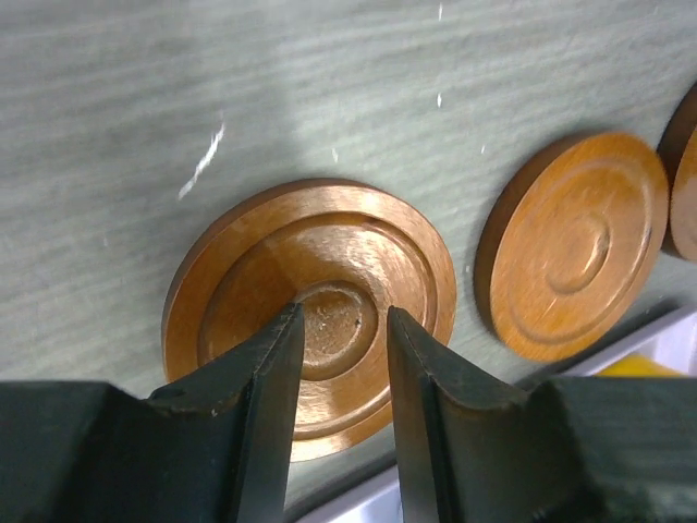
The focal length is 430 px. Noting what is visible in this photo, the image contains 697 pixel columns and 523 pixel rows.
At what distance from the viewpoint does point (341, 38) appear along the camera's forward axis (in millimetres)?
129

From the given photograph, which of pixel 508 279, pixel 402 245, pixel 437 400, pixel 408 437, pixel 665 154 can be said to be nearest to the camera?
pixel 437 400

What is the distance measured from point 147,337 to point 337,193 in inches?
3.02

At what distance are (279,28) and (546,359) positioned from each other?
18.3cm

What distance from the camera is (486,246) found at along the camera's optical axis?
0.178m

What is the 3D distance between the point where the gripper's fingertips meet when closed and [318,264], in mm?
19

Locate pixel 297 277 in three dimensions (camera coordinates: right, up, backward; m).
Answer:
(-0.017, -0.005, -0.142)

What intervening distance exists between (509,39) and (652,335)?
0.186m

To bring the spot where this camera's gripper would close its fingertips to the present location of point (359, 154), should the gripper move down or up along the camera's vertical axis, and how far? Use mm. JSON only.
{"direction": "up", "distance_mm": 54}

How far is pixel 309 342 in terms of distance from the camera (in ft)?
0.500

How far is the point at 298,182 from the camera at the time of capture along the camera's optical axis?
5.41 inches

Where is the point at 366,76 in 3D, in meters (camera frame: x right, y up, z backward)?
(0.006, 0.060, -0.137)

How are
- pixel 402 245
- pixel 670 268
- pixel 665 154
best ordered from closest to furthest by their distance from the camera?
pixel 402 245 < pixel 665 154 < pixel 670 268

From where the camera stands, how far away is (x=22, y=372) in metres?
0.126

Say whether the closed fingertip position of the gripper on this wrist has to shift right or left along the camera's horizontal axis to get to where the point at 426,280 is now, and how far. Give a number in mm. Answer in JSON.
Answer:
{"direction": "right", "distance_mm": 32}

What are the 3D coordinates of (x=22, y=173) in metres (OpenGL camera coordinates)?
(-0.084, 0.023, -0.109)

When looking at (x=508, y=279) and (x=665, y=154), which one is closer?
(x=508, y=279)

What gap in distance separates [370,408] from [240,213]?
9.5cm

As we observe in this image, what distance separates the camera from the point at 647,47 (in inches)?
7.10

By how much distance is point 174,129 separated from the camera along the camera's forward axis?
120mm

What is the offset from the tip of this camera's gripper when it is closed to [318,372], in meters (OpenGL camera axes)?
(-0.009, -0.023, -0.008)

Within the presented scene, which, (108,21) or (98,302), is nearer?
(108,21)

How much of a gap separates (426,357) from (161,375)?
9.6 centimetres

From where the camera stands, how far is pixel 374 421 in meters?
0.176

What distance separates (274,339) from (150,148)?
6.4cm

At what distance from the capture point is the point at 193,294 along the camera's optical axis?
0.428 ft

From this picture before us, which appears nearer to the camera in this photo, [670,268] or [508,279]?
[508,279]
